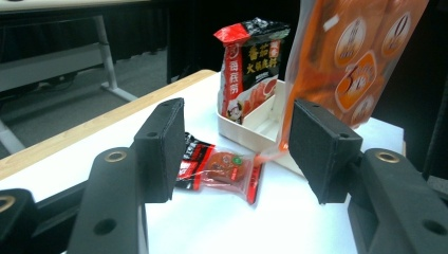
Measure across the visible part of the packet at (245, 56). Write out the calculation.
Actual span ≈ 17.7 cm
Opposite edges: (229, 118), (255, 18)
Span in pixels = sqrt((255 - 229)^2 + (118 - 18)^2) = 103 px
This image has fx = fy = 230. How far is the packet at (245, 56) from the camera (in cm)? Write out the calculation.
Depth = focal length * actual span / span in pixels = 230 * 17.7 / 103 = 39.5 cm
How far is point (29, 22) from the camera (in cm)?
86.7
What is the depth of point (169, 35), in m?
1.47
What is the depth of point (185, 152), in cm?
40.0
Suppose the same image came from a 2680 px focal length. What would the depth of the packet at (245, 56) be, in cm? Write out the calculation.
Depth = focal length * actual span / span in pixels = 2680 * 17.7 / 103 = 460.5 cm
